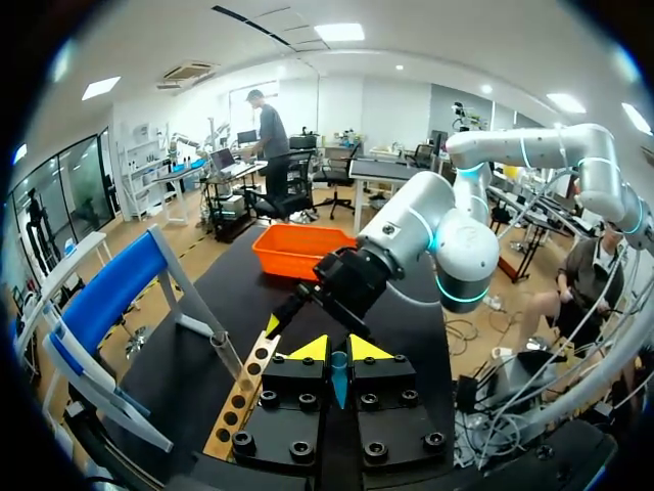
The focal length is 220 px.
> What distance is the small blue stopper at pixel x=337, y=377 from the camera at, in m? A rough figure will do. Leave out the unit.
0.10
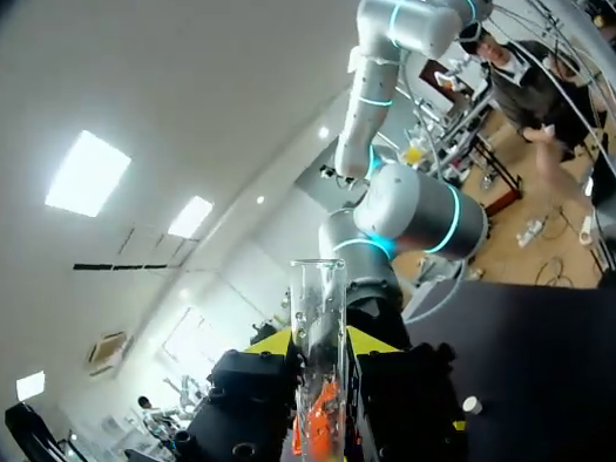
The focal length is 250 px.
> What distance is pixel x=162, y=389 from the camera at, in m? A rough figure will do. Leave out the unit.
3.85
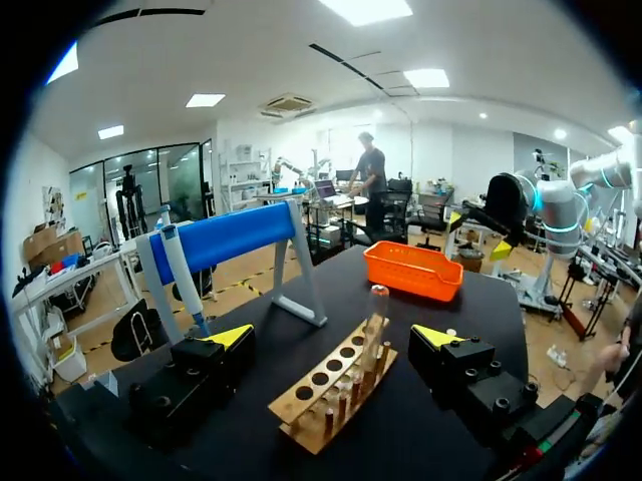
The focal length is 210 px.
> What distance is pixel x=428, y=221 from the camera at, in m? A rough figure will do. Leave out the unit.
2.35
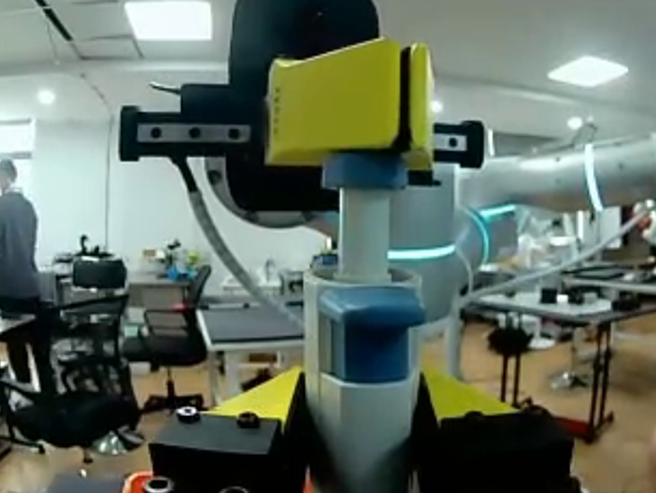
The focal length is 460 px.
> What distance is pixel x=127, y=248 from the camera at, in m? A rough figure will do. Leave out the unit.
4.80
